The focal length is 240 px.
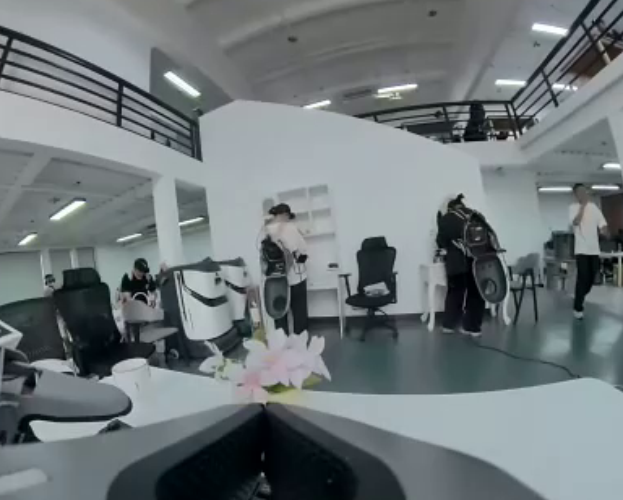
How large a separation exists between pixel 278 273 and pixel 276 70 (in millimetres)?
5485

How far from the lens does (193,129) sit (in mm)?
3560

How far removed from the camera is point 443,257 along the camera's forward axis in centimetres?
259.0

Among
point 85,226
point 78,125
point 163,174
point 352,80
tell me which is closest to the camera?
point 78,125

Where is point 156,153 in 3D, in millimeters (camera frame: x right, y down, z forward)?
(-1861, -1269, 2602)

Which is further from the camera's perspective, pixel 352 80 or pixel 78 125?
pixel 352 80

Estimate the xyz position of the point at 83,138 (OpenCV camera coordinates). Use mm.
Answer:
(-2112, -1179, 1673)

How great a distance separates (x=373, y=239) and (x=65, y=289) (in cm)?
304.2

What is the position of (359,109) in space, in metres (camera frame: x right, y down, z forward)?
(1.387, -3.831, 6.445)

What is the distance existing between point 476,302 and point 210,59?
5768 millimetres

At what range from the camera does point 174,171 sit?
2900 mm

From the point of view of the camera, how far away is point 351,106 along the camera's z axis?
253.47 inches

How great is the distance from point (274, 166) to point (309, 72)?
13.120 ft

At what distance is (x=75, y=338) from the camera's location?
1145 mm

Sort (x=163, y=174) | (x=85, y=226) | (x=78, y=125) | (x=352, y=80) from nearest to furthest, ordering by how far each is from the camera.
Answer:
(x=78, y=125) < (x=163, y=174) < (x=85, y=226) < (x=352, y=80)

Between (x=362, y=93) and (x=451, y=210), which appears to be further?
(x=362, y=93)

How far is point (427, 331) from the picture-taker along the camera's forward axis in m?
2.481

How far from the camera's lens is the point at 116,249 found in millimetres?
4933

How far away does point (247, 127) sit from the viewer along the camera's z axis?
3.314 metres

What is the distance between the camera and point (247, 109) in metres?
3.322

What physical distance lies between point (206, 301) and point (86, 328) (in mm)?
1173

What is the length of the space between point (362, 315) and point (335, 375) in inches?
52.89

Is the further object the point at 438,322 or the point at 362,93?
the point at 362,93
